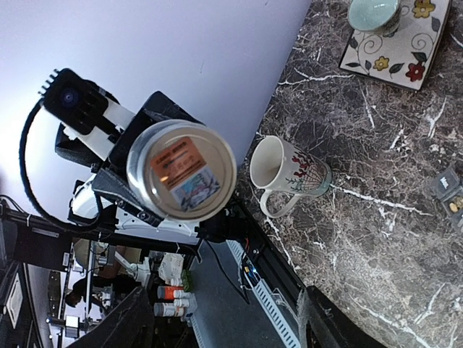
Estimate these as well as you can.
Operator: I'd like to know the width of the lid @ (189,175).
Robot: About 3.7 cm
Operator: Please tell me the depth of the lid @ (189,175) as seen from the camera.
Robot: About 9.3 cm
